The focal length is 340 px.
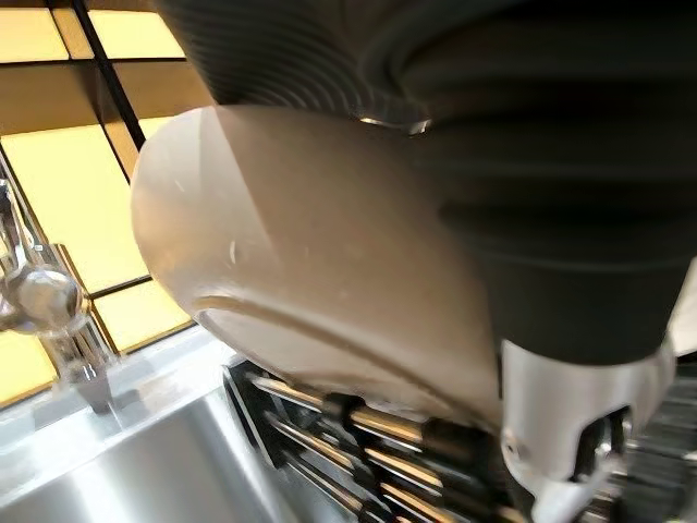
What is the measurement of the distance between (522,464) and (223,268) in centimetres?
8.1

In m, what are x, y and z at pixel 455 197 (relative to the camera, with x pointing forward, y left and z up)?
(0.053, -0.016, 0.013)

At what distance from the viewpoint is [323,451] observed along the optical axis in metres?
0.143

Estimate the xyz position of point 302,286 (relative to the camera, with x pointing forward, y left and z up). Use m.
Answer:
(0.087, 0.014, -0.001)

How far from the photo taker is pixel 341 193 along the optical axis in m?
0.070

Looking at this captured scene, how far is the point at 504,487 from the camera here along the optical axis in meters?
0.086

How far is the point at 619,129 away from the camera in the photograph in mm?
38

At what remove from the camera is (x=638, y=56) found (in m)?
0.034

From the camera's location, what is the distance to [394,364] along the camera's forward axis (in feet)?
0.261

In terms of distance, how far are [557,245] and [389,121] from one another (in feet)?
0.148

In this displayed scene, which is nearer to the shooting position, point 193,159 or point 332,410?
point 193,159

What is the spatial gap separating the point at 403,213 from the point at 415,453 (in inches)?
2.87

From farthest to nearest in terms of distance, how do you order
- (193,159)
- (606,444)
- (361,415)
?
1. (361,415)
2. (193,159)
3. (606,444)

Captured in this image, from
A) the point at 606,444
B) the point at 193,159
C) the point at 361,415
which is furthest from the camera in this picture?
the point at 361,415

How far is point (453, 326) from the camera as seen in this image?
0.069 m

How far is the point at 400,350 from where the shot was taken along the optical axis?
0.076 metres

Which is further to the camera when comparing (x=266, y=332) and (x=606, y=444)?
(x=266, y=332)

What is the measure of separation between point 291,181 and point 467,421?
0.234 ft

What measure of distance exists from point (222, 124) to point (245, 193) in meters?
0.015

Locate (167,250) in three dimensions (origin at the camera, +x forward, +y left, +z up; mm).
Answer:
(97, 53, 9)

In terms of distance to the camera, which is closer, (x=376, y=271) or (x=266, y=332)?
(x=376, y=271)

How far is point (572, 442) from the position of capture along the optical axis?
5.7cm

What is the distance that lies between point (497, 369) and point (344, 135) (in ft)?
0.190
